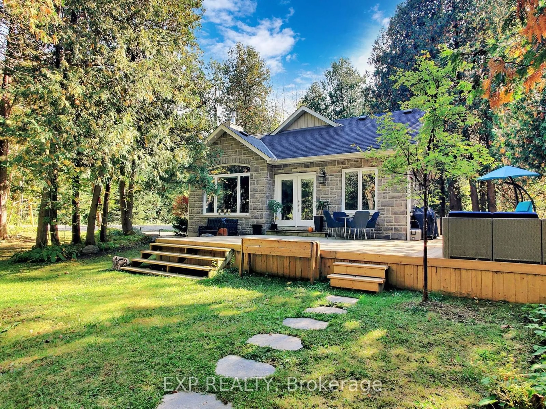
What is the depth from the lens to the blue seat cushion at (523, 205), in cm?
593.8
